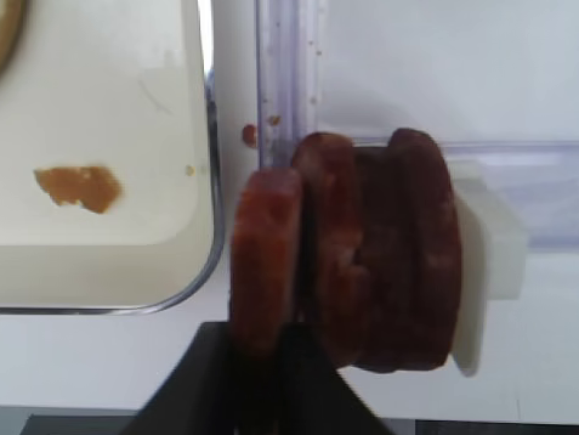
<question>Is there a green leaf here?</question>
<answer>No, there isn't.</answer>
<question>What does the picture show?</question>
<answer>A dark gripper at the bottom edge is by several reddish-brown, rounded slices standing on edge, next to a cream tray with a dark rim on a white surface.</answer>
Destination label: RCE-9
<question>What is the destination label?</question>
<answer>The destination label is RCE-9.</answer>
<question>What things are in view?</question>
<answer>Reddish-brown slices, cream tray, clear plastic container, white piece, dark gripper.</answer>
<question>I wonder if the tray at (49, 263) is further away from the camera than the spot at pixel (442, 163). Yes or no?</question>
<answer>yes</answer>
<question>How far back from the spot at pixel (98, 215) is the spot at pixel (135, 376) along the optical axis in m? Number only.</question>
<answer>0.031</answer>
